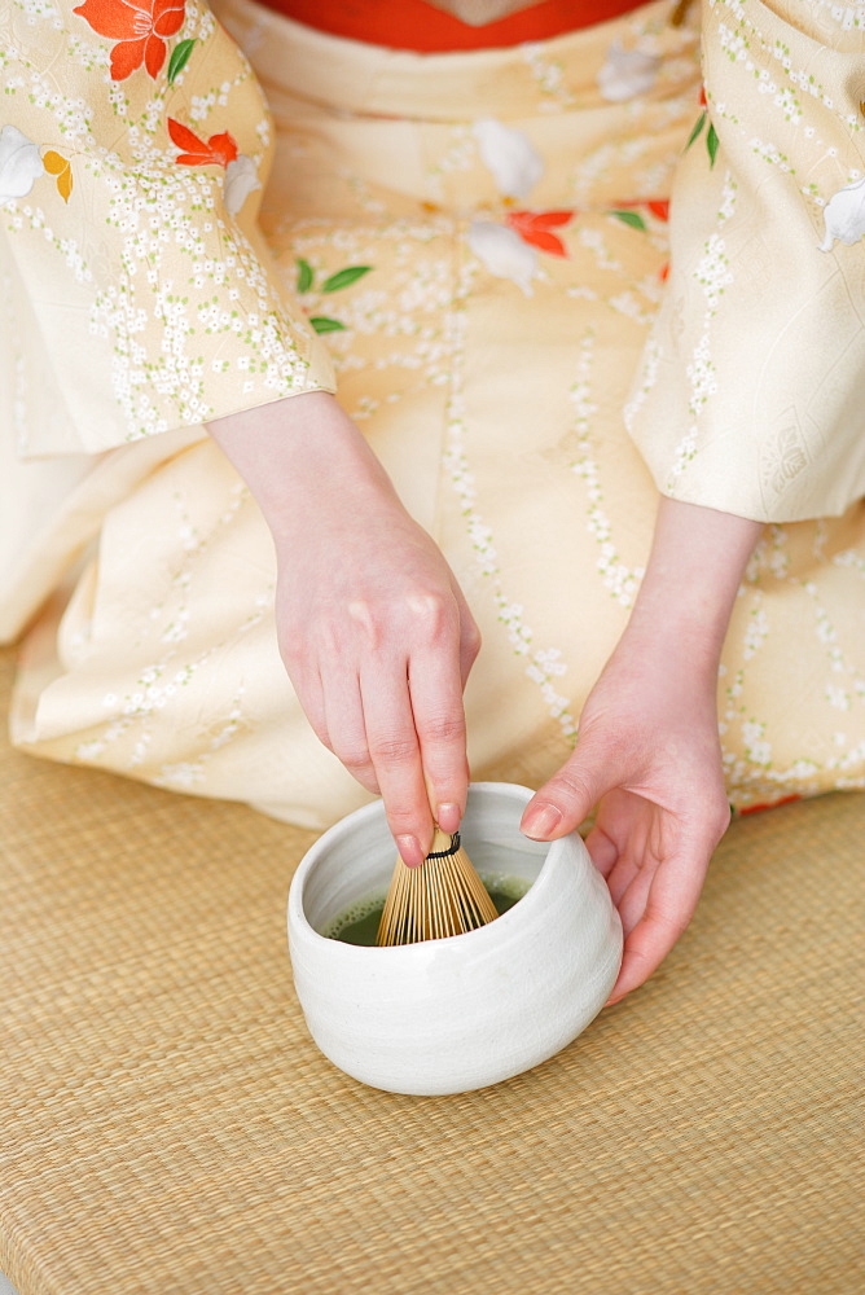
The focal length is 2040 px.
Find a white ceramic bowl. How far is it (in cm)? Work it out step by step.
Position in the image: (457, 974)
Opposite edges: (297, 984), (620, 927)
Size in the image = sqrt((620 - 297)^2 + (984 - 927)^2) = 328 px
Real size: about 12.2 cm
Distance from the camera = focal length * real size / size in the image = 2040 * 12.2 / 328 = 75.9 cm
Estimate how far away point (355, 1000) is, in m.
0.749
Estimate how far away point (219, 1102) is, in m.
0.818
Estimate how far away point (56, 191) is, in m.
0.870
